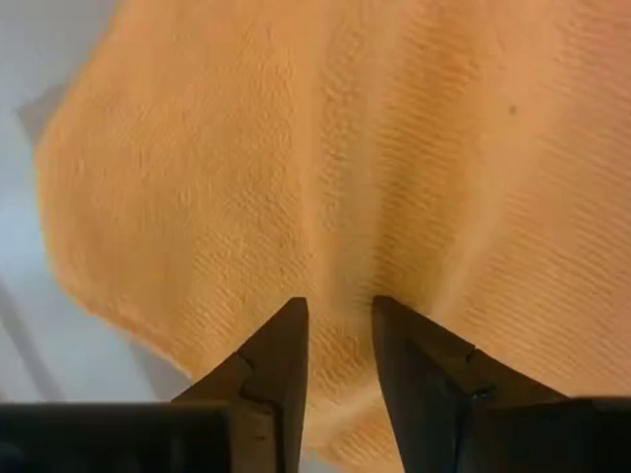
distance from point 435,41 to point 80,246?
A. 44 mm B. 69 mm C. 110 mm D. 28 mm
C. 110 mm
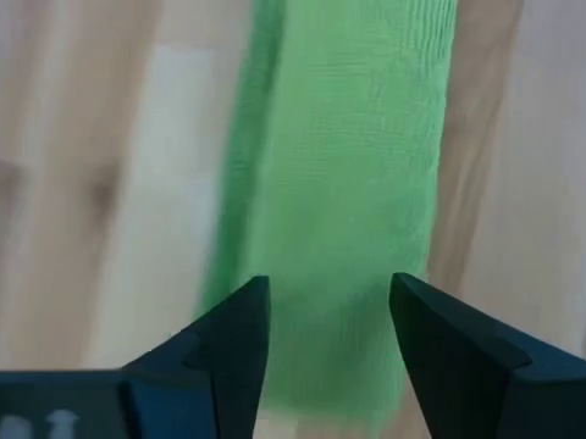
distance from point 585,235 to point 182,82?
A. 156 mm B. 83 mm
A. 156 mm
